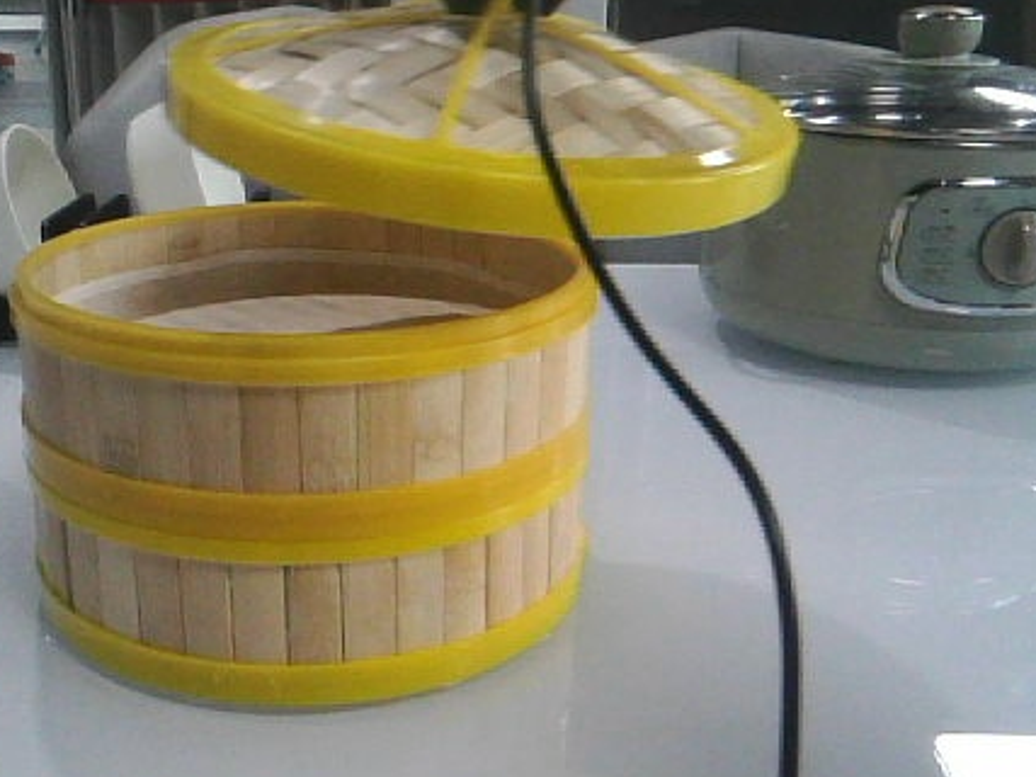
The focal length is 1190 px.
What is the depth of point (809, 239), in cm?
67.3
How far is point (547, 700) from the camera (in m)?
0.411
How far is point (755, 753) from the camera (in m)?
0.384
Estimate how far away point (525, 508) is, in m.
0.409
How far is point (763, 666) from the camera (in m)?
0.429
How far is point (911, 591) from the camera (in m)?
0.476
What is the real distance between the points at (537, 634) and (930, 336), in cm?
35.1
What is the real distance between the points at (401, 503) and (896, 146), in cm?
41.6
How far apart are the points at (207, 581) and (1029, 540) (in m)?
0.357
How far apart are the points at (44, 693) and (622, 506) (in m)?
0.272
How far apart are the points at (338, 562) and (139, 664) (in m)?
0.082
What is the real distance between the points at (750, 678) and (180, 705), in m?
0.200
